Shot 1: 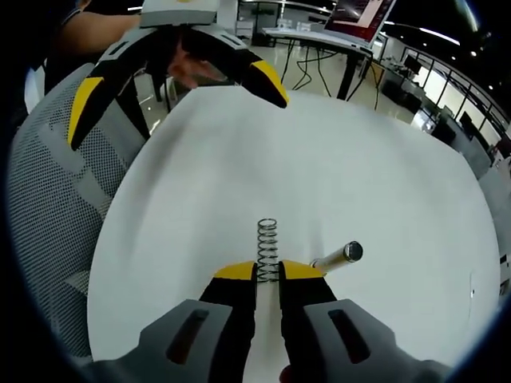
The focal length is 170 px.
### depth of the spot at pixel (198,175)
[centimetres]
16.9 cm

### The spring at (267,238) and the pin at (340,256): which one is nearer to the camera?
the pin

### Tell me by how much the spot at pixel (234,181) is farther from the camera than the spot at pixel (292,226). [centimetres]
2.5 cm

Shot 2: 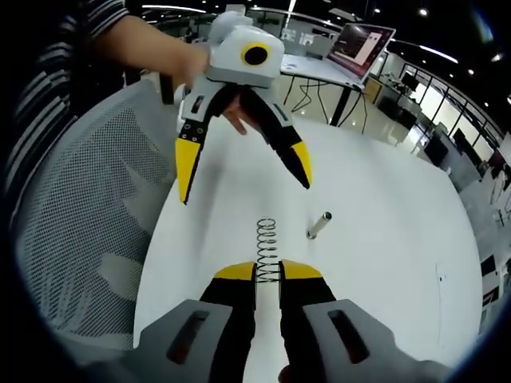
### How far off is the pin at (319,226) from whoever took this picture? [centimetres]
20.7 cm

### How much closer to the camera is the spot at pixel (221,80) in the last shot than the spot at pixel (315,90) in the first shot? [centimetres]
185.0 cm

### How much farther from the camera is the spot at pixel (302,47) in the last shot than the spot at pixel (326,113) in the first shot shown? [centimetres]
332.6 cm

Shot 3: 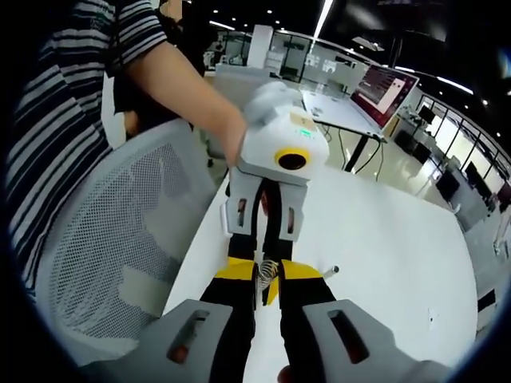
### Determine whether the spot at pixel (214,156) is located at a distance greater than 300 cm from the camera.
nope

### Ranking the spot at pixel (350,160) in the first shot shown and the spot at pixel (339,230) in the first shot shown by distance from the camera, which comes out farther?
the spot at pixel (350,160) in the first shot shown

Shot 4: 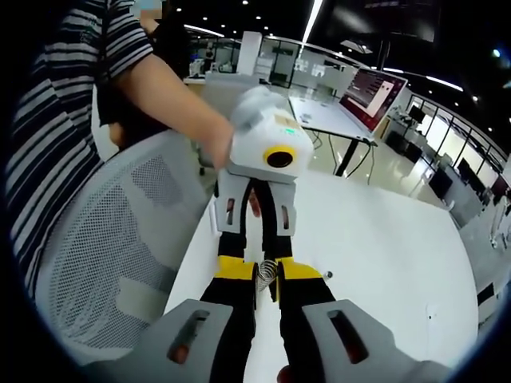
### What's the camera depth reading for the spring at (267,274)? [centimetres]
11.8 cm

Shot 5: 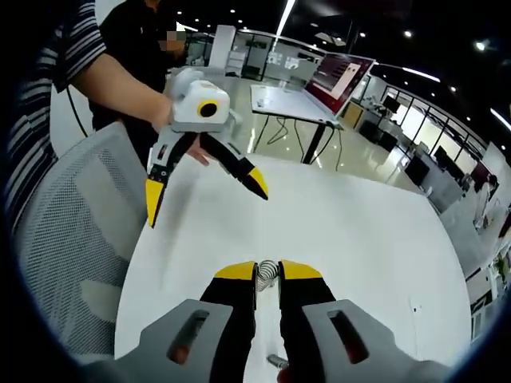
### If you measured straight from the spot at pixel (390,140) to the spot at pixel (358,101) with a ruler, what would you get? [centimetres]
153.3 cm

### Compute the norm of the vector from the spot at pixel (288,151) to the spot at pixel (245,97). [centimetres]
229.2 cm

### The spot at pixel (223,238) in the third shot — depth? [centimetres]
28.1 cm

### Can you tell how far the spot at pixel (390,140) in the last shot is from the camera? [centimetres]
361.7 cm

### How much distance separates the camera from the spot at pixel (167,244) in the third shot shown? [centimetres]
24.8 cm

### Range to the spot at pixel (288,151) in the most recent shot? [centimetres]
209.2 cm

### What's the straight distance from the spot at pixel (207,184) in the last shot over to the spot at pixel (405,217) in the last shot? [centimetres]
67.5 cm

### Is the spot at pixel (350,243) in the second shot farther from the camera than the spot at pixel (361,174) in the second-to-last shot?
nope

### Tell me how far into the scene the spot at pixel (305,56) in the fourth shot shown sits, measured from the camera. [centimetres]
392.1 cm

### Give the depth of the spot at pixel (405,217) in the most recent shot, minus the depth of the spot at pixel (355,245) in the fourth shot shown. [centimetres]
12.9 cm

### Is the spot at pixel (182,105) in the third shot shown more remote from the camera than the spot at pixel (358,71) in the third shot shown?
nope

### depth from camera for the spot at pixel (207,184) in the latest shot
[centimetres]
36.1 cm

